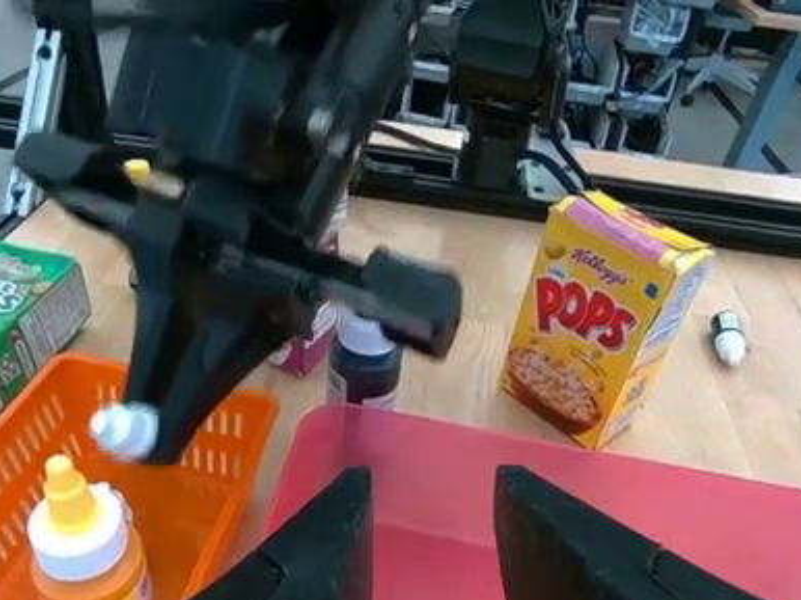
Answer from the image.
- If the arm must stay on the far side of the small dark bottle at (366, 353) from the white cap at (125, 424), which side of the small dark bottle at (366, 353) should it be on, left or right?
- Right
- Of the two ends of the x-interval covering the small dark bottle at (366, 353) and the white cap at (125, 424), which, left or right, is set by the small dark bottle at (366, 353)?
- Right
